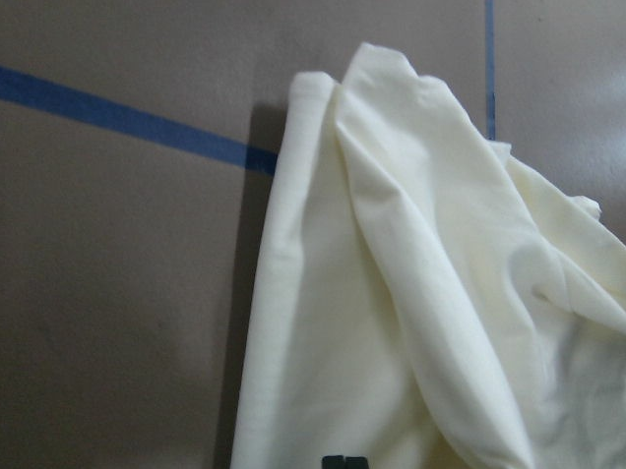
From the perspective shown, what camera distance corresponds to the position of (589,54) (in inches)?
16.49

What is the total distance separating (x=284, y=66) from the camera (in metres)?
0.194

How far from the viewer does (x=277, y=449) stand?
0.167 meters

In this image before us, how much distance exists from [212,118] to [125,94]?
0.101ft

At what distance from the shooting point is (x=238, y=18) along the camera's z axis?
182 mm

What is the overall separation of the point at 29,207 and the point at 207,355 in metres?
0.072

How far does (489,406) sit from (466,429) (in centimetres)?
1.4

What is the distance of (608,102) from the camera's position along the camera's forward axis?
43.6 cm

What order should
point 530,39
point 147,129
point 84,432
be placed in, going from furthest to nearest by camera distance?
1. point 530,39
2. point 147,129
3. point 84,432

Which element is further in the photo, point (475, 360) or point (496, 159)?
point (496, 159)

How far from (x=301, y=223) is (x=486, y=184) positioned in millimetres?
102

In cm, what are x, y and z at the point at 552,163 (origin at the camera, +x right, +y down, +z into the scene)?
(18.0, -5.3, 34.4)

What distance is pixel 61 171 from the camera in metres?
0.137

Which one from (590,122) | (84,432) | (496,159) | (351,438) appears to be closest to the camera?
(84,432)

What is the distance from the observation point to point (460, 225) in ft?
0.733

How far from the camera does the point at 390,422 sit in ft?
0.610

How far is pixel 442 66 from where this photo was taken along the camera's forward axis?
26.8 cm

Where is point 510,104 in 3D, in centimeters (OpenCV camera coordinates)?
(13.5, -8.9, 31.4)

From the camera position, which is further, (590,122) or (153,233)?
(590,122)

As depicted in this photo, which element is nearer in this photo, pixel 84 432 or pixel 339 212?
pixel 84 432

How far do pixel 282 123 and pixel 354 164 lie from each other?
0.115 ft

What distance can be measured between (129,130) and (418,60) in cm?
16.9

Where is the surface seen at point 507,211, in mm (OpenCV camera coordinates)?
(97, -11, 228)
